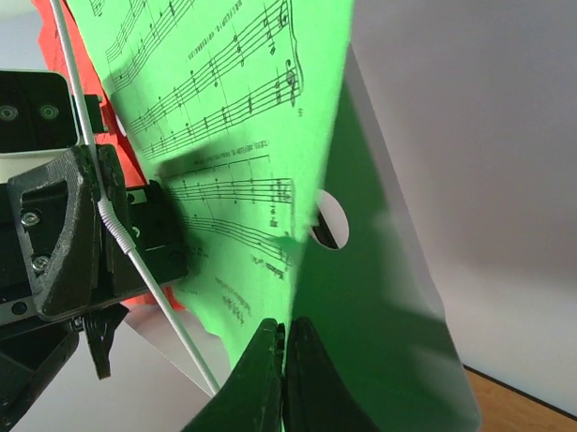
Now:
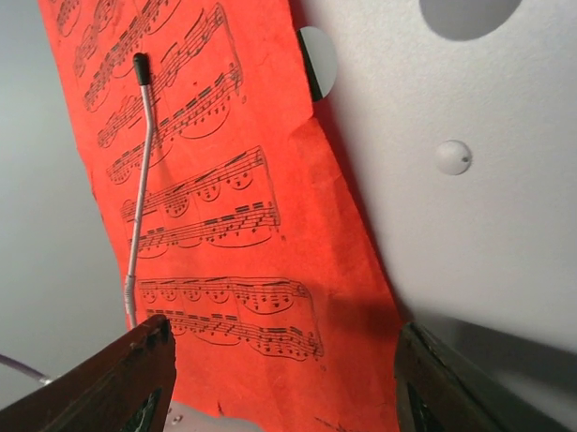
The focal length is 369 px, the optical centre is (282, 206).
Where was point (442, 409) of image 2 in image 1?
on the gripper
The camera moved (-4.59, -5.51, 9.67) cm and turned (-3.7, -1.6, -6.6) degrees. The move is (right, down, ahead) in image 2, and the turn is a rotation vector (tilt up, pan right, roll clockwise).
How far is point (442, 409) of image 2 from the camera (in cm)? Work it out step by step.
In image 1: it moves with the camera, so can't triangulate
Depth by eye ≈ 6.7 cm
